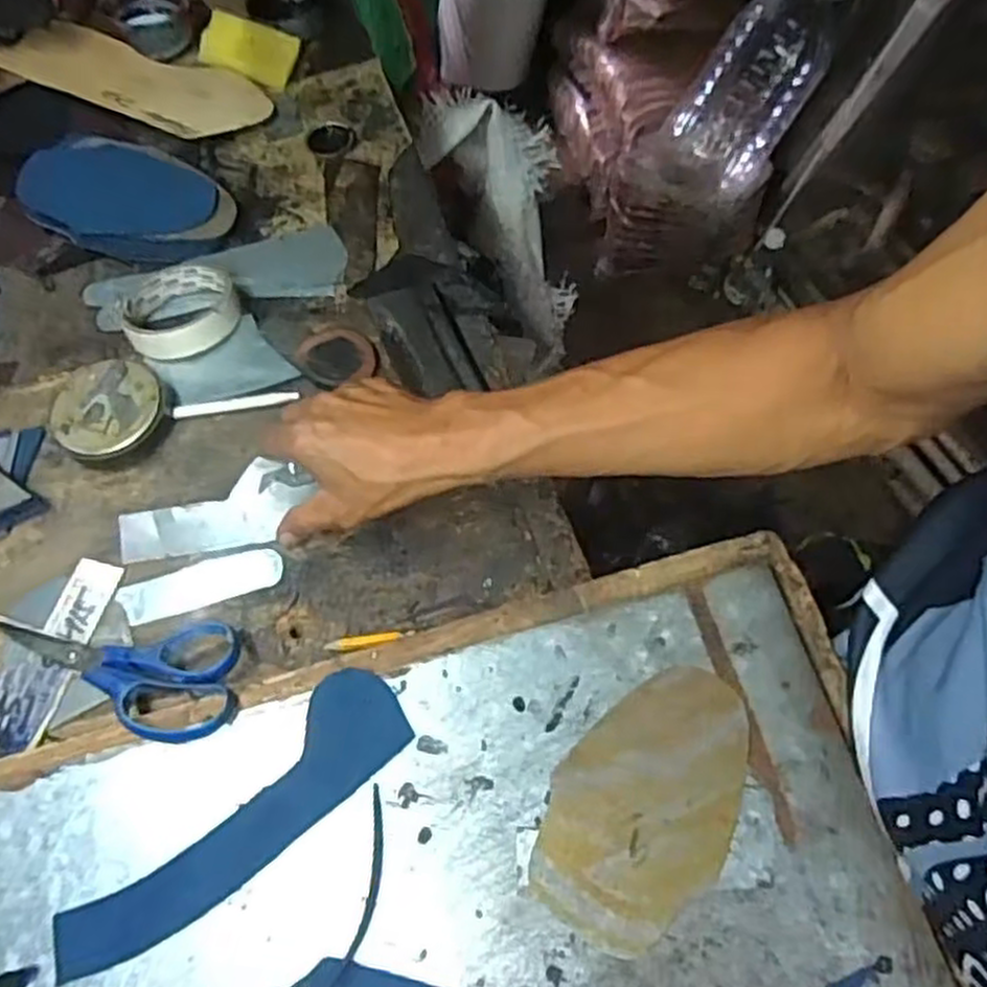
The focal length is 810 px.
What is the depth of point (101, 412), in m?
0.544
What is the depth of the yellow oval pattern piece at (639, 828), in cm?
42.7
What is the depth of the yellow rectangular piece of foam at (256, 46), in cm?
75.9
